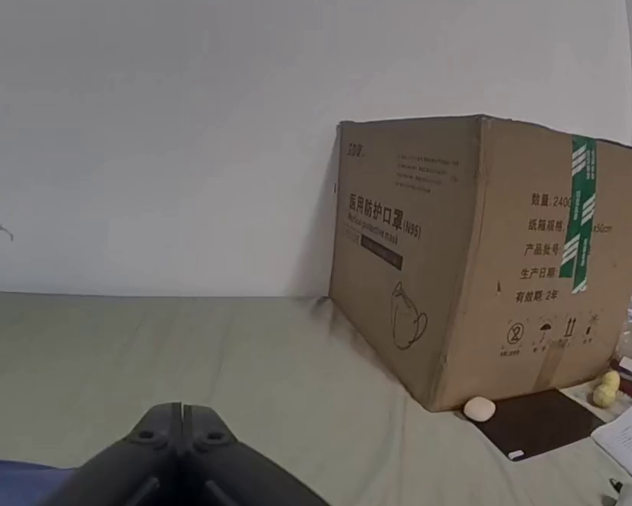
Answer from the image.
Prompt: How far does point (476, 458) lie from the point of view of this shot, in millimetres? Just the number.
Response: 618

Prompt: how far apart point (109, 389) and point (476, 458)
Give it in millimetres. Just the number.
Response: 609

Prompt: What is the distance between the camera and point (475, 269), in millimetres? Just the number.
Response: 695

